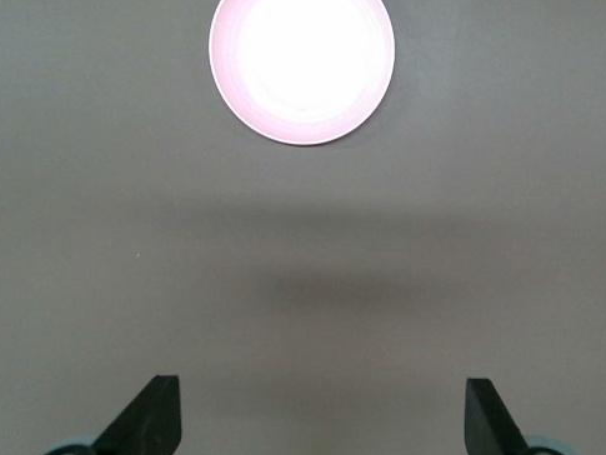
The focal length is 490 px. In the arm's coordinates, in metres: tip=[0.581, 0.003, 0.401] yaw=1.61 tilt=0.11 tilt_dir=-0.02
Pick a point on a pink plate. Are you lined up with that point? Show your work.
Pink plate: at (303, 45)
Going straight down, the gripper lands at: (348, 188)
Error right in the image ≈ -0.046 m
Error up in the image ≈ 0.160 m
Image right, in the arm's axes = (cos(yaw), sin(yaw)) = (cos(1.61), sin(1.61)) = (-0.039, 0.999)
Image up, in the arm's axes = (-sin(yaw), cos(yaw)) = (-0.999, -0.039)
Move = error right × image right + error up × image up = -0.046 × (-0.039, 0.999) + 0.160 × (-0.999, -0.039) = (-0.158, -0.052) m
Goal = tip + move = (0.581, 0.003) + (-0.158, -0.052) = (0.423, -0.049) m
Length of the move = √((-0.158)² + (-0.052)²) = 0.166 m
Lined up (within 0.02 m)? 0.166 ≥ 0.02, so no
